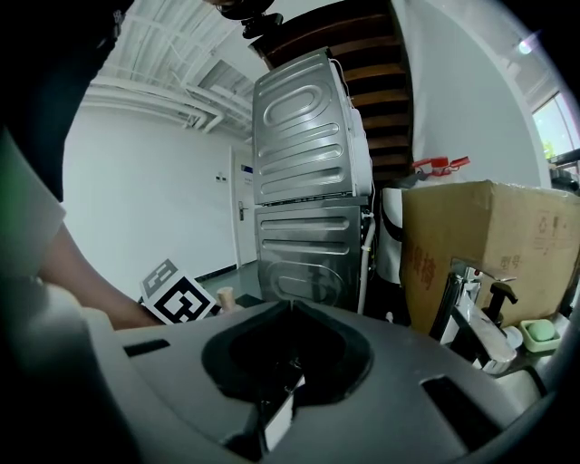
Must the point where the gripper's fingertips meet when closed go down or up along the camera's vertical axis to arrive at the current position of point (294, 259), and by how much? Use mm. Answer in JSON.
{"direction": "down", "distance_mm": 67}

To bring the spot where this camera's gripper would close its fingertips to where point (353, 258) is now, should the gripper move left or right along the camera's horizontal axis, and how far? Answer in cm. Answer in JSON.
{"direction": "right", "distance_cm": 23.3}

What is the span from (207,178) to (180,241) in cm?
97.5

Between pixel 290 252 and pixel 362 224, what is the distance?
0.319 meters

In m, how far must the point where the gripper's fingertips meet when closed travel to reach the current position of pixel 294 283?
0.534

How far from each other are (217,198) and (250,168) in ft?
3.083

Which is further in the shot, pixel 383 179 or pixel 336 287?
pixel 383 179

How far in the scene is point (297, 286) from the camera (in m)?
0.602

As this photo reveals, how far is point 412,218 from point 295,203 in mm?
456

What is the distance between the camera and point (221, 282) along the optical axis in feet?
5.658

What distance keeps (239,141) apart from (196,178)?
112.4 cm

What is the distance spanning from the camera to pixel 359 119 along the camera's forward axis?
500 mm

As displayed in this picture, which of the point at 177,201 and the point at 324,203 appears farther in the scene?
the point at 177,201

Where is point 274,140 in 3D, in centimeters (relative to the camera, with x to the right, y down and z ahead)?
(-8.1, -43.1, 56.7)

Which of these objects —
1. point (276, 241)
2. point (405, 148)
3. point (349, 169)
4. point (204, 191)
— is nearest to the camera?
point (349, 169)

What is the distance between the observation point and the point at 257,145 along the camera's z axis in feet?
2.024

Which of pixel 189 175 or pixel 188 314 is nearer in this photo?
pixel 188 314

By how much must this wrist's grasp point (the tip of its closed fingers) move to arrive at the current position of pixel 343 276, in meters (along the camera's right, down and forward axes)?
(0.208, 0.118, 0.387)

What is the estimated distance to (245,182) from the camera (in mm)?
2330

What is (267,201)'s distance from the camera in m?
0.630

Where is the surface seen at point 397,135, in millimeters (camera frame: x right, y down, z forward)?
(1287, -1179, 1209)

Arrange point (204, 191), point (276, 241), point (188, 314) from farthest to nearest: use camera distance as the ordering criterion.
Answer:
point (204, 191) → point (276, 241) → point (188, 314)

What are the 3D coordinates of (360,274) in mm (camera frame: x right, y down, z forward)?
(255, 156, 466)

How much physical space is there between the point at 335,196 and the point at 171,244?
6.216 feet

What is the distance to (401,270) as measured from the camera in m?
0.570

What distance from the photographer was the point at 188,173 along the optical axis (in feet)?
4.937

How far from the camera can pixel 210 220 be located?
1.829 m
